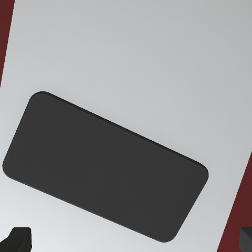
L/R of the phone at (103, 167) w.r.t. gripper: left
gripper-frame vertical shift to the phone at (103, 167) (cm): 0.3 up
